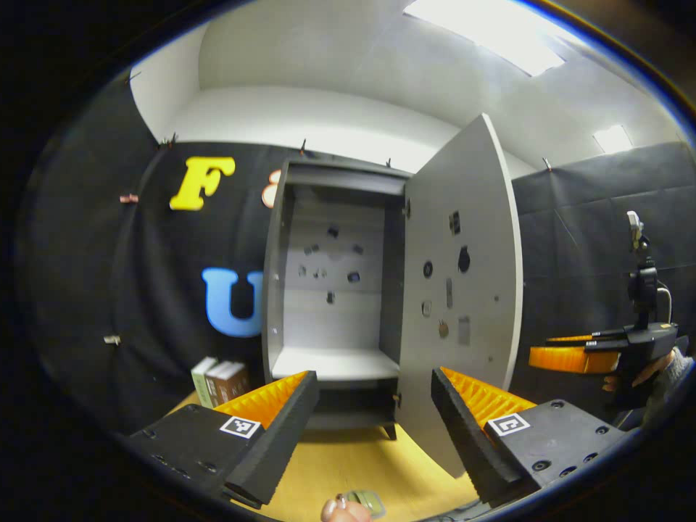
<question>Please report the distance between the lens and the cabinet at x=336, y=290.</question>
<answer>About 868 mm</answer>
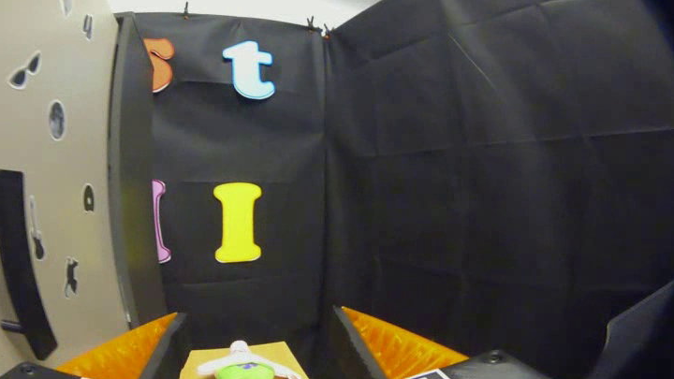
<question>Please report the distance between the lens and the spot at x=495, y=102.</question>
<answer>About 536 mm</answer>
